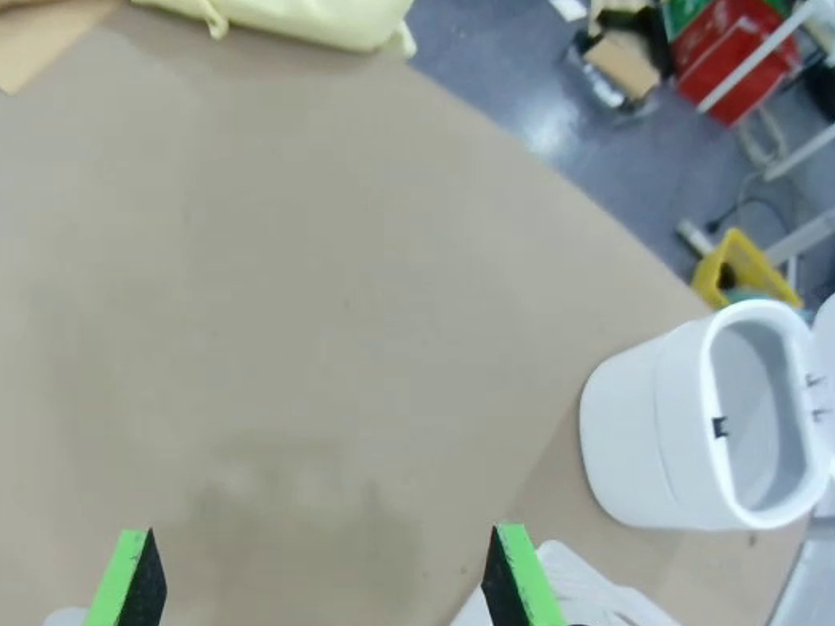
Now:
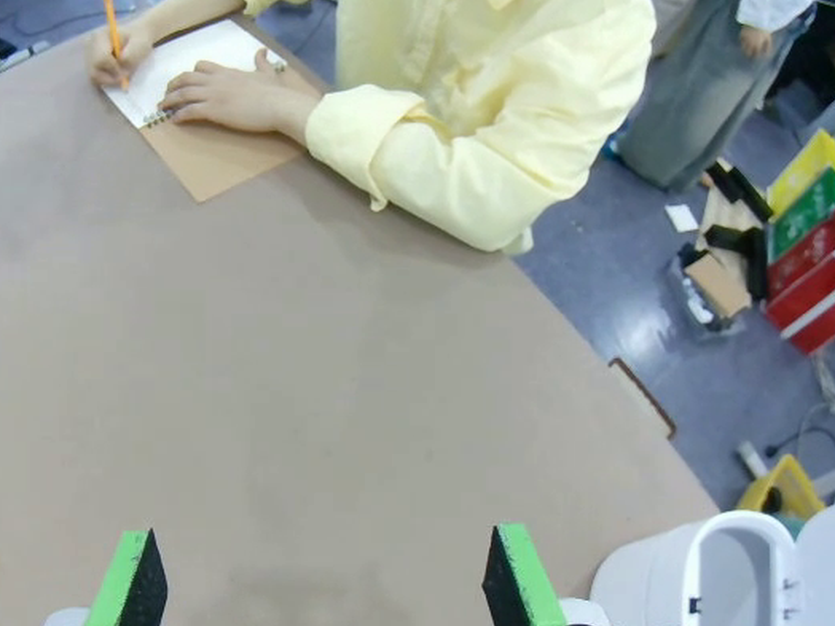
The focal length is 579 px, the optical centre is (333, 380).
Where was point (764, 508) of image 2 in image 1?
[721, 286]
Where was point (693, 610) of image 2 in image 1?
[719, 434]
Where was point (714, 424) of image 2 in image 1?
[647, 207]
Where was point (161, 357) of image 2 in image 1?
[8, 282]
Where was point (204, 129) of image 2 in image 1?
[11, 14]
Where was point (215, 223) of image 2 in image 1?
[36, 109]
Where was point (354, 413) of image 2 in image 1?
[248, 278]
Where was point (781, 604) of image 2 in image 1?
[808, 405]
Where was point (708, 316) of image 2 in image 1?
[618, 99]
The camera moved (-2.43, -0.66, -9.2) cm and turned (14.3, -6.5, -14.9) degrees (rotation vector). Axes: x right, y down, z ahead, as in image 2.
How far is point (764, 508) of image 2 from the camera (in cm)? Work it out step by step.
In image 1: (721, 286)
Lens distortion: too large to triangulate
Depth ≈ 133.4 cm
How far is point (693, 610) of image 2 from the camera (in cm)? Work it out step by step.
In image 1: (719, 434)
Lens distortion: too large to triangulate
Depth ≈ 31.1 cm
